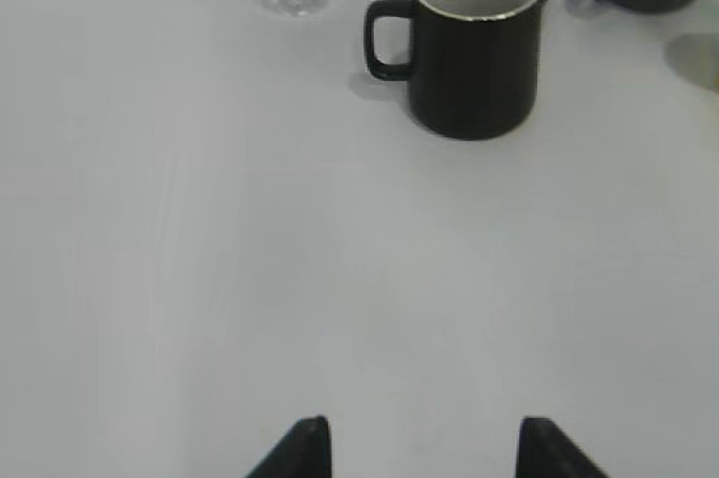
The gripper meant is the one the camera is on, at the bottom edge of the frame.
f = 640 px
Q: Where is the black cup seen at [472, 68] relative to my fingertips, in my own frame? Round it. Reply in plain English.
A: Expressed in the hand's own frame, the displacement to the black cup seen at [472, 68] is 4 centimetres to the right, 6 centimetres up and 32 centimetres forward.
